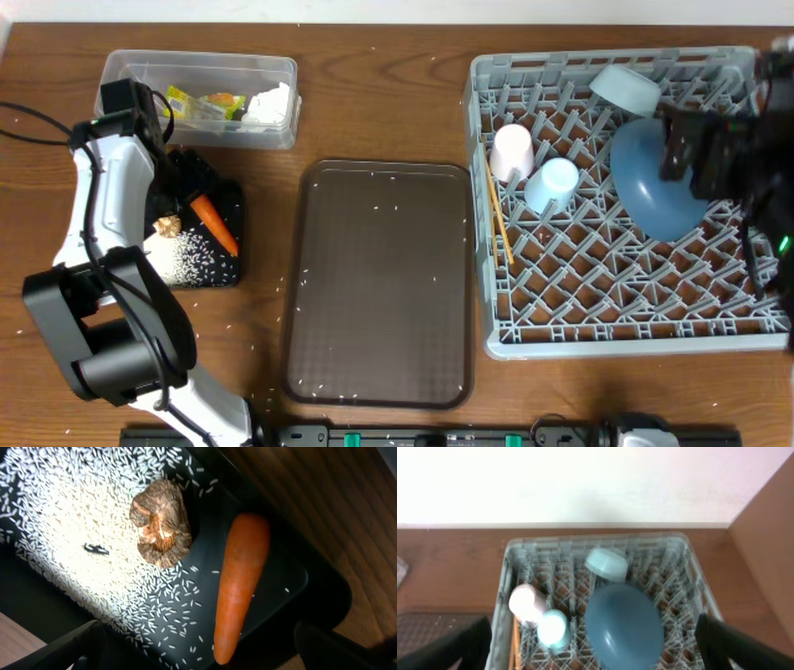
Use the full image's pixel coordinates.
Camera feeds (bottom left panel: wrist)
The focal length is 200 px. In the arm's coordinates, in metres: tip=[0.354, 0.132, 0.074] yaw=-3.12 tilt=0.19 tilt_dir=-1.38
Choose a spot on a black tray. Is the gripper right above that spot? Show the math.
Black tray: pixel (272, 589)
Going straight down, the gripper lands at: (202, 572)
Gap right in the image ≈ 0.063 m
Gap up in the image ≈ -0.015 m
Image right, in the arm's axes = (cos(yaw), sin(yaw)) = (cos(-3.12), sin(-3.12)) = (-1.000, -0.022)
Image up, in the arm's axes = (-sin(yaw), cos(yaw)) = (0.022, -1.000)
Move = gap right * image right + gap up * image up = 0.063 * (-1.000, -0.022) + (-0.015) * (0.022, -1.000) = (-0.063, 0.014) m
New position = tip + move = (0.354, 0.132) + (-0.063, 0.014) = (0.291, 0.146) m
Distance to move = sqrt((-0.063)^2 + 0.014^2) = 0.065 m
Lined up (within 0.02 m)? 0.065 >= 0.02, so no
